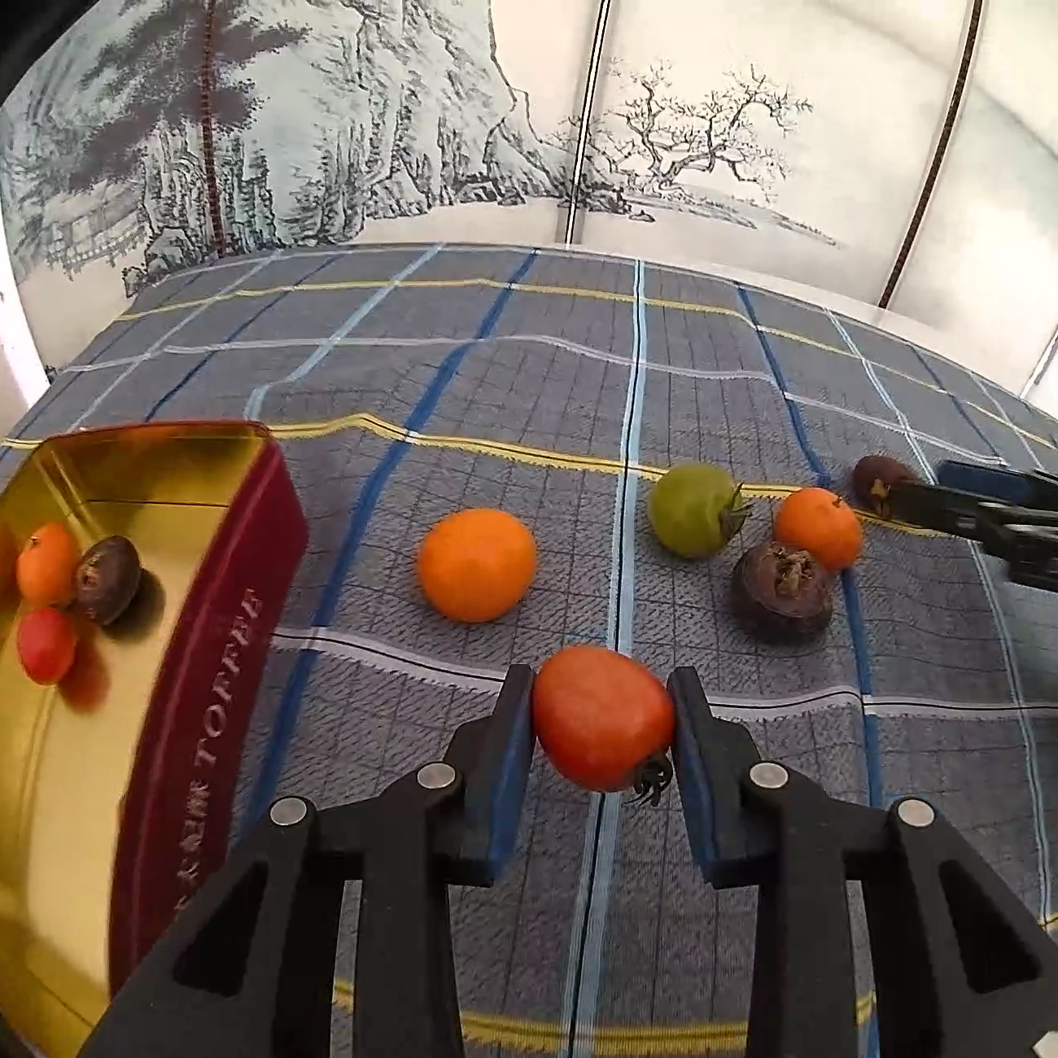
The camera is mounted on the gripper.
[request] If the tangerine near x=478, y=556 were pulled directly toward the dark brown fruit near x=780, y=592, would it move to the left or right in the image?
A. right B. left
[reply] A.
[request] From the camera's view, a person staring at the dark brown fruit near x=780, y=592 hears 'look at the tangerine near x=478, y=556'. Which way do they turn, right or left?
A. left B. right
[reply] A.
